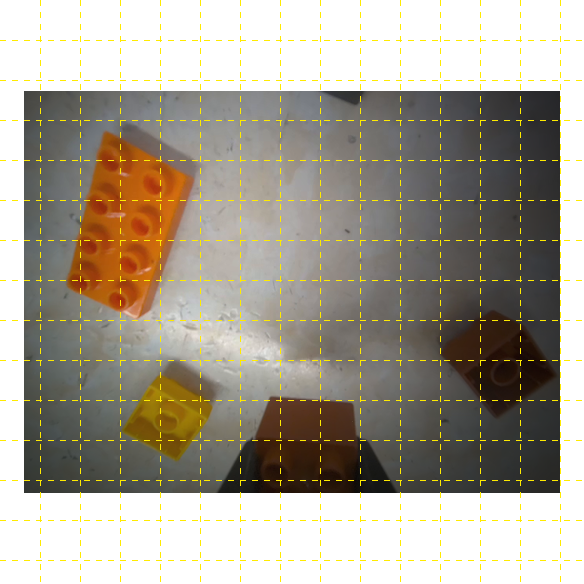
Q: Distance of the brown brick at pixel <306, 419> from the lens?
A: 0.089 metres
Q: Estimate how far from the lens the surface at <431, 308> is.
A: 0.124 metres
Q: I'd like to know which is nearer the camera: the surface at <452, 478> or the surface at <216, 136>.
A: the surface at <216, 136>
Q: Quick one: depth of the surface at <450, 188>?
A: 0.109 metres
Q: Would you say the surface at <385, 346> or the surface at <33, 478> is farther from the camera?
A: the surface at <33, 478>
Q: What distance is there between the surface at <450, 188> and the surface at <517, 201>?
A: 0.031 metres
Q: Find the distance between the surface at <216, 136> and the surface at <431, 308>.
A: 0.120 metres
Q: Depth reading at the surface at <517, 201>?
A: 0.110 metres
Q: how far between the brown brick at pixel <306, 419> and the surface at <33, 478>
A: 0.184 metres
